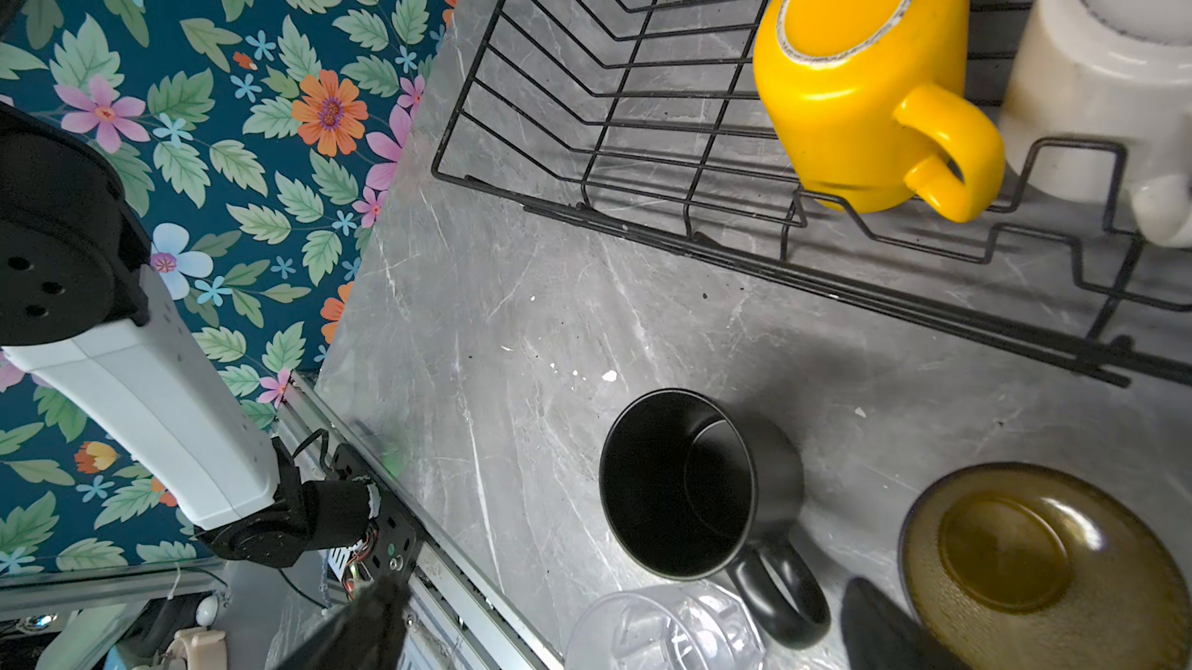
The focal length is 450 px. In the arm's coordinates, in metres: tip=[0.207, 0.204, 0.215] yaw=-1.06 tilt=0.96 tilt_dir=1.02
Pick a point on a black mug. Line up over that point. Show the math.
Black mug: at (682, 486)
Where the gripper would land: (821, 540)
Offset right in the image ≈ -0.077 m
Offset up in the image ≈ 0.030 m
Image right, in the arm's axes = (cos(yaw), sin(yaw)) = (cos(-1.06), sin(-1.06)) = (0.489, -0.872)
Image up, in the arm's axes = (-sin(yaw), cos(yaw)) = (0.872, 0.489)
Move = offset right × image right + offset up × image up = -0.077 × (0.489, -0.872) + 0.030 × (0.872, 0.489) = (-0.011, 0.082) m
Target = tip + move = (0.207, 0.204) + (-0.011, 0.082) = (0.196, 0.286) m
Distance to move = √((-0.011)² + 0.082²) = 0.083 m
Lined up before moving (within 0.02 m)? 0.083 ≥ 0.02, so no
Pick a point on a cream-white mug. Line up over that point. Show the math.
Cream-white mug: at (1113, 74)
Where the gripper would land: (821, 540)
Offset right in the image ≈ 0.131 m
Offset up in the image ≈ 0.139 m
Image right, in the arm's axes = (cos(yaw), sin(yaw)) = (cos(-1.06), sin(-1.06)) = (0.489, -0.872)
Image up, in the arm's axes = (-sin(yaw), cos(yaw)) = (0.872, 0.489)
Move = offset right × image right + offset up × image up = 0.131 × (0.489, -0.872) + 0.139 × (0.872, 0.489) = (0.185, -0.046) m
Target = tip + move = (0.207, 0.204) + (0.185, -0.046) = (0.392, 0.158) m
Distance to move = √(0.185² + (-0.046)²) = 0.191 m
Lined up before moving (within 0.02 m)? 0.191 ≥ 0.02, so no
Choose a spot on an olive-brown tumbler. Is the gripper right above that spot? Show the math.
Olive-brown tumbler: at (1050, 590)
Where the gripper would land: (821, 540)
Offset right in the image ≈ 0.093 m
Offset up in the image ≈ -0.016 m
Image right, in the arm's axes = (cos(yaw), sin(yaw)) = (cos(-1.06), sin(-1.06)) = (0.489, -0.872)
Image up, in the arm's axes = (-sin(yaw), cos(yaw)) = (0.872, 0.489)
Move = offset right × image right + offset up × image up = 0.093 × (0.489, -0.872) + (-0.016) × (0.872, 0.489) = (0.032, -0.089) m
Target = tip + move = (0.207, 0.204) + (0.032, -0.089) = (0.239, 0.115) m
Distance to move = √(0.032² + (-0.089)²) = 0.095 m
Lined up (within 0.02 m)? 0.095 ≥ 0.02, so no
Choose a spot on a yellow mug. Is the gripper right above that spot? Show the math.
Yellow mug: at (849, 81)
Where the gripper would land: (821, 540)
Offset right in the image ≈ 0.060 m
Offset up in the image ≈ 0.161 m
Image right, in the arm's axes = (cos(yaw), sin(yaw)) = (cos(-1.06), sin(-1.06)) = (0.489, -0.872)
Image up, in the arm's axes = (-sin(yaw), cos(yaw)) = (0.872, 0.489)
Move = offset right × image right + offset up × image up = 0.060 × (0.489, -0.872) + 0.161 × (0.872, 0.489) = (0.170, 0.026) m
Target = tip + move = (0.207, 0.204) + (0.170, 0.026) = (0.377, 0.230) m
Distance to move = √(0.170² + 0.026²) = 0.172 m
Lined up (within 0.02 m)? 0.172 ≥ 0.02, so no
